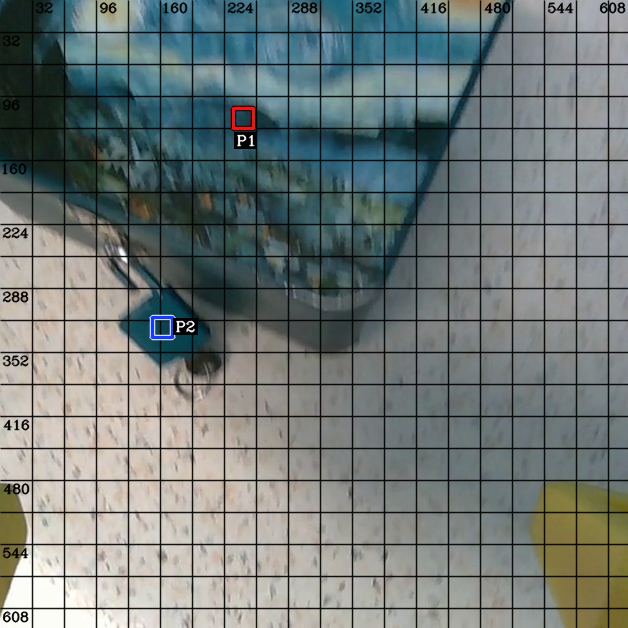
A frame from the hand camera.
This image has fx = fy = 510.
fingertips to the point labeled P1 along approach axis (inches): 3.5
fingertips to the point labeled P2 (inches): 4.2
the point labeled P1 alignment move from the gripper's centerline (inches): 0.4 to the left, 2.3 up
